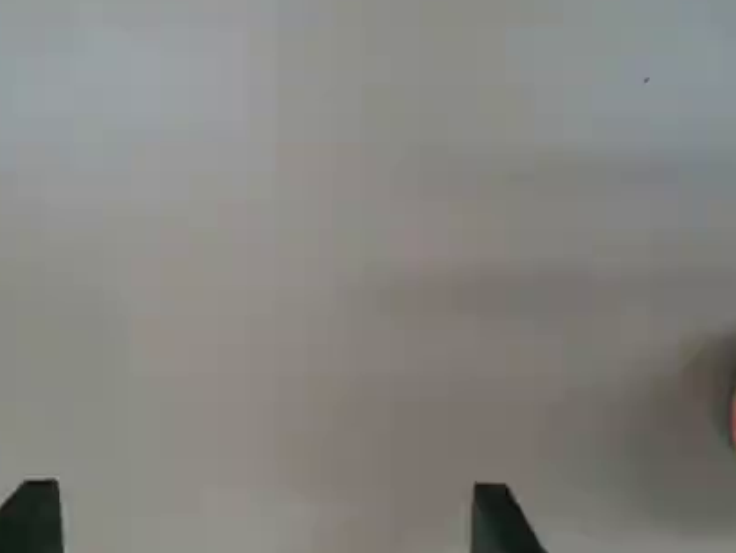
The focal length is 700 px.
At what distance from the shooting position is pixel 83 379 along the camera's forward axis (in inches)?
23.72

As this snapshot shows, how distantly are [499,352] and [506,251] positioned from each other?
0.089 meters

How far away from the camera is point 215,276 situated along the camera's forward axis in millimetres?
591

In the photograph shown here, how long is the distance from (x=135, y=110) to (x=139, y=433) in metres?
0.285

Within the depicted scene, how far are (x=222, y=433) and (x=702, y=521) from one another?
44.7 centimetres

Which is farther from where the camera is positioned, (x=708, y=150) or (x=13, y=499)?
(x=708, y=150)

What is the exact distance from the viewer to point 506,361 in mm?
623

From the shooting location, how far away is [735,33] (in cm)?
57.7

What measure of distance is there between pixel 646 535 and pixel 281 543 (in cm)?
33.8

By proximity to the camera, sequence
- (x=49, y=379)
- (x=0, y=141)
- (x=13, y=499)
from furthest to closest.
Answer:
(x=49, y=379) > (x=0, y=141) > (x=13, y=499)

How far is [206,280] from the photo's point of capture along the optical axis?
59.1cm

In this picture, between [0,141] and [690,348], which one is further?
[690,348]

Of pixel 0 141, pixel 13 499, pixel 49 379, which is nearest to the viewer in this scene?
pixel 13 499

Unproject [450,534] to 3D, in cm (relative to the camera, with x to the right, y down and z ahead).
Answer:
(7.6, 23.8, 65.7)

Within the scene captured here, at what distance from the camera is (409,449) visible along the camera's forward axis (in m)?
0.636

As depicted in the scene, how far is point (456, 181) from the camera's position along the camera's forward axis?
58.7cm

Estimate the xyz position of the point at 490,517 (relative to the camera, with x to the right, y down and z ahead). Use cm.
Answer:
(2.3, 4.5, 13.4)

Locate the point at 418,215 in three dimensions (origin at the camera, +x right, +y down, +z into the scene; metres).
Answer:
(0.041, -0.051, 0.591)

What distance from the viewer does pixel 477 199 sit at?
23.29 inches

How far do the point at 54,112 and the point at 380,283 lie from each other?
30.7 centimetres

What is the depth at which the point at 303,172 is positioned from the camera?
578 millimetres

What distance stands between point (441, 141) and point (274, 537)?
0.390m
